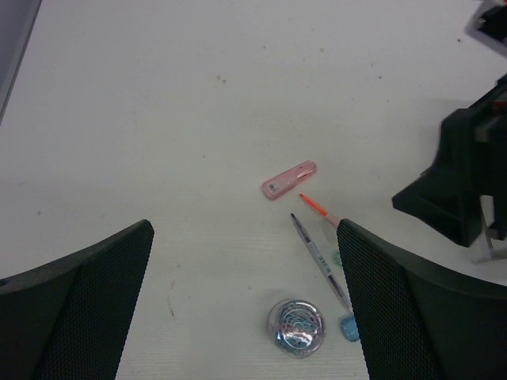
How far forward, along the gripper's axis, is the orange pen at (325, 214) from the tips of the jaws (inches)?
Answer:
About 7.0 in, forward only.
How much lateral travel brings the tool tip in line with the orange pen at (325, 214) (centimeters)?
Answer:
My estimate is 10.0 cm to the right.
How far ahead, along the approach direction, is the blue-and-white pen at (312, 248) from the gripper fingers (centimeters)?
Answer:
About 13.2 cm.
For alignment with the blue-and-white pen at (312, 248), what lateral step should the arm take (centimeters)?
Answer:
Estimate: 8.0 cm to the right.
